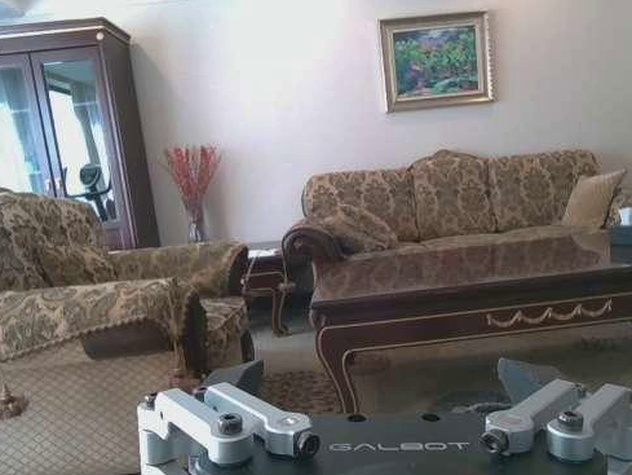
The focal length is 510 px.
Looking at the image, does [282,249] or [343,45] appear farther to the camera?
[343,45]

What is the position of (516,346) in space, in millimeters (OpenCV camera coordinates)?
(997, 541, 2445)

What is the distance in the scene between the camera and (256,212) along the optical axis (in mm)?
3850

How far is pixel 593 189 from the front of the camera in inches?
120.60

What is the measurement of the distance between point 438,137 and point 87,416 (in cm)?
294.7

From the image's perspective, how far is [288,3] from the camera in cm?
366.7

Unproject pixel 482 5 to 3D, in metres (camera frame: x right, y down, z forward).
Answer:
(1.196, -1.659, 3.597)

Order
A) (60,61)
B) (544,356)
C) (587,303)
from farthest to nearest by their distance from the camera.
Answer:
1. (60,61)
2. (544,356)
3. (587,303)

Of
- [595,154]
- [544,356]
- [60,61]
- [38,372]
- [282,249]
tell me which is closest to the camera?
[38,372]

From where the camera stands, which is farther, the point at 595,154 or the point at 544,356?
the point at 595,154

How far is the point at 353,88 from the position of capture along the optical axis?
371.1 centimetres

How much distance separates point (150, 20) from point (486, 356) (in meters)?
3.193

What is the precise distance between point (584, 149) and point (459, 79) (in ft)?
3.531

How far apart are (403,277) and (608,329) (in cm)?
129.3

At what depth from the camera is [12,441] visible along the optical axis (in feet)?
5.374

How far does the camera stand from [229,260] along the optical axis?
2364 mm

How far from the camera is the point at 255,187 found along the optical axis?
3830mm

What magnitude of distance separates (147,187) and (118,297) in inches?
96.43

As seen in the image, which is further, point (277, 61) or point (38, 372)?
point (277, 61)

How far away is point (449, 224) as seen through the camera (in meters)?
3.427

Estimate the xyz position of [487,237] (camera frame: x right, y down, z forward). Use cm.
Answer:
(113.1, 0.0, 327.1)

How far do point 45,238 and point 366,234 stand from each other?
1663mm

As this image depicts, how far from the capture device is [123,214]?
3472 millimetres
